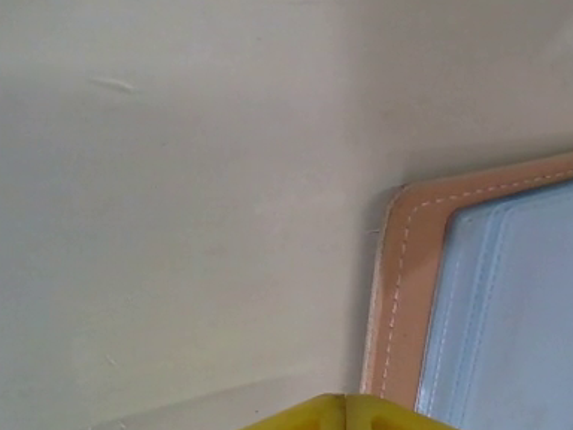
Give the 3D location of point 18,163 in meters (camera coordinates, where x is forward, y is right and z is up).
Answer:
(0.070, -0.031, 0.006)

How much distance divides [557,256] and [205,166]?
7.2 centimetres

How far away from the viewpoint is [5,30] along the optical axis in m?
0.06

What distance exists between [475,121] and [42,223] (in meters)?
0.07

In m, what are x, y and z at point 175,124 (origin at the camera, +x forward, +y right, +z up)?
(0.076, -0.014, 0.011)

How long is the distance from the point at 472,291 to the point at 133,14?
0.240 feet

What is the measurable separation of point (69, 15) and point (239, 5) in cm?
2.0

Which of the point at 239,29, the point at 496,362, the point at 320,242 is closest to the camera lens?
the point at 239,29

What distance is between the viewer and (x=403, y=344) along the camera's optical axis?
0.10 meters

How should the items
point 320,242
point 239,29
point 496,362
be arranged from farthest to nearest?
point 496,362, point 320,242, point 239,29

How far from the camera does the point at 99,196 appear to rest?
7.6cm

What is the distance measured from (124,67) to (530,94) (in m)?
0.07

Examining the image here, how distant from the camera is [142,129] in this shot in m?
0.07

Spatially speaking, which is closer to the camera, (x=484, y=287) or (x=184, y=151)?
(x=184, y=151)

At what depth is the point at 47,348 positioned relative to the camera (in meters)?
0.08

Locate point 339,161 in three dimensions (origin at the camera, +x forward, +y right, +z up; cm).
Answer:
(8.9, 0.8, 0.8)

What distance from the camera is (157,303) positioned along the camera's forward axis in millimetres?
86

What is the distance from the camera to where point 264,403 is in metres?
0.10

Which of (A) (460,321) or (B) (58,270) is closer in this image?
(B) (58,270)

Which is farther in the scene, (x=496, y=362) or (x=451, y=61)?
(x=496, y=362)

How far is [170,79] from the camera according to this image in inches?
2.87

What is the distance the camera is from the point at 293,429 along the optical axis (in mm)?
80

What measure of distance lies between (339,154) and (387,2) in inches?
0.90
